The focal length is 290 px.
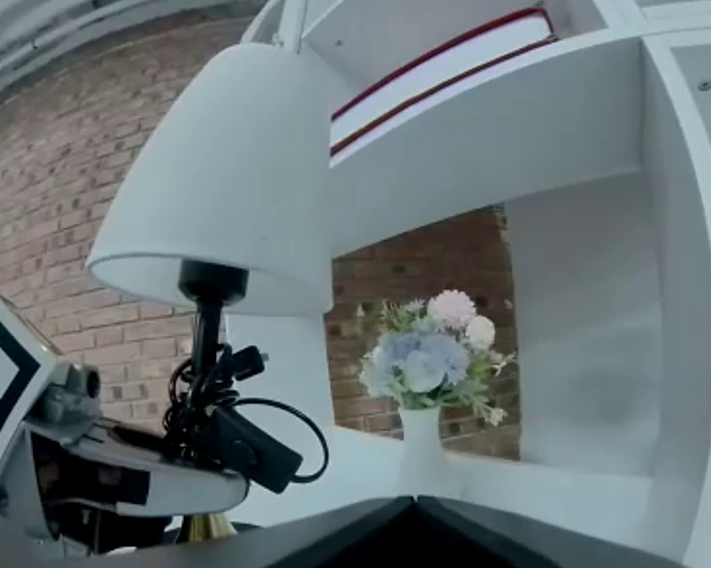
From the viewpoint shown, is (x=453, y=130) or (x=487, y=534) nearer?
(x=487, y=534)

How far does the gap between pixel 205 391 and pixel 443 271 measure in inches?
32.57

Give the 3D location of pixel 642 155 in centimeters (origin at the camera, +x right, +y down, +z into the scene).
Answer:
(29.8, -16.6, 22.7)

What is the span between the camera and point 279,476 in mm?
143

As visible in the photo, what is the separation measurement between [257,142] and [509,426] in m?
1.032

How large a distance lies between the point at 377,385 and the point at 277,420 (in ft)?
1.195

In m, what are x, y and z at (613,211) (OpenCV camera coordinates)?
(0.617, -0.221, 0.564)

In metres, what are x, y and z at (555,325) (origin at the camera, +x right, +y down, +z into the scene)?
(0.580, 0.099, 0.721)

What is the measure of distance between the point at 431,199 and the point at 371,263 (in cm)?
46.6

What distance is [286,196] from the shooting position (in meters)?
0.152

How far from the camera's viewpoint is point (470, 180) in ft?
1.210

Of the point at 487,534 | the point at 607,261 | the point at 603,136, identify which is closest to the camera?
the point at 487,534

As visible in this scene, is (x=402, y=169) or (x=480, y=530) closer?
(x=480, y=530)

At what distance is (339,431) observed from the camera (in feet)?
2.177

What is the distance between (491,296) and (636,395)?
532 mm

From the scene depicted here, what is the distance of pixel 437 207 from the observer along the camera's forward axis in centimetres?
45.8

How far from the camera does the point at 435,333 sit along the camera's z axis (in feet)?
1.110

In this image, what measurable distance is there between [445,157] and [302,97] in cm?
19.7

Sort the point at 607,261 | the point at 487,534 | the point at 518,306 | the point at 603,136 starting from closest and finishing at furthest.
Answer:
1. the point at 487,534
2. the point at 603,136
3. the point at 607,261
4. the point at 518,306

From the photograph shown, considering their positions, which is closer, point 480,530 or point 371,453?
point 480,530

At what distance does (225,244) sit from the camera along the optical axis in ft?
0.418

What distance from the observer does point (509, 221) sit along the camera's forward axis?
0.937m

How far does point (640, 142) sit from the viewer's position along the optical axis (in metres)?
0.220
